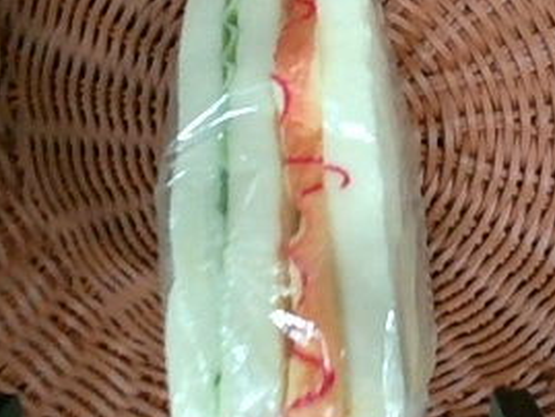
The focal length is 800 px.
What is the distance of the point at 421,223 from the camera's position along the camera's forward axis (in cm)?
21.8

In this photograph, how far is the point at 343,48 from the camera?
0.186 metres

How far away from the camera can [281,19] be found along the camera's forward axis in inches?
7.66

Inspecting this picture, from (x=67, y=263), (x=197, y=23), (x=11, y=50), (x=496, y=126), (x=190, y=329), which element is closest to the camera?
(x=190, y=329)

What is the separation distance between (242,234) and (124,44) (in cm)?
10.6

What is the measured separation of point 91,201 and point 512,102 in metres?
0.143

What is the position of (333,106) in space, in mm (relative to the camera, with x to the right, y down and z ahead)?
(13, -23, 181)

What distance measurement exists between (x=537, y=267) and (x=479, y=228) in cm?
2.3

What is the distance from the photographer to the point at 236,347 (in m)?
0.166

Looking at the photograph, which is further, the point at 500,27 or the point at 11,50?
the point at 11,50

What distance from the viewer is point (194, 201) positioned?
0.185m

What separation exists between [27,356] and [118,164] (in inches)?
2.82

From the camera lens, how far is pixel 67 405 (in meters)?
0.282

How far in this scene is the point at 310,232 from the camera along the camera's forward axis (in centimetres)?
17.1

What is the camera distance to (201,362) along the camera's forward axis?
16.9 centimetres

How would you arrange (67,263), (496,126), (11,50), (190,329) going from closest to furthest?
(190,329) → (496,126) → (11,50) → (67,263)

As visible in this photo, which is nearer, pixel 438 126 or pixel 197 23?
pixel 197 23

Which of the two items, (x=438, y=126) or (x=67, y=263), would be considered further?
(x=67, y=263)

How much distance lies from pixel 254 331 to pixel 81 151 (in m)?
0.131

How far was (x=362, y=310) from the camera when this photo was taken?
0.162m

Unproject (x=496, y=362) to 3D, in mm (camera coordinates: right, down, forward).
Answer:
(73, 51, 266)

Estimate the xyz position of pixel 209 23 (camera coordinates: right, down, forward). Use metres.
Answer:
(-0.017, -0.048, 0.206)
